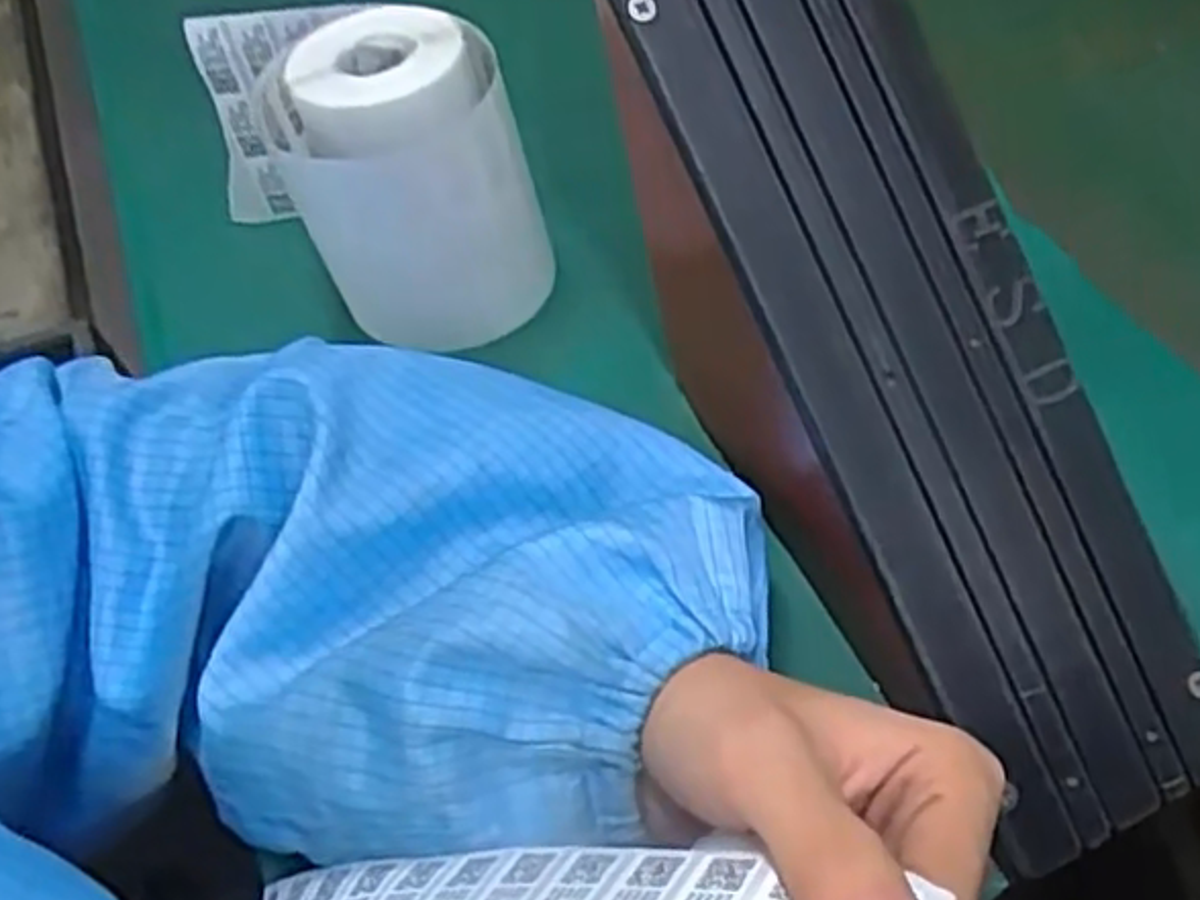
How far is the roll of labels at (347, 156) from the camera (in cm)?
45.7
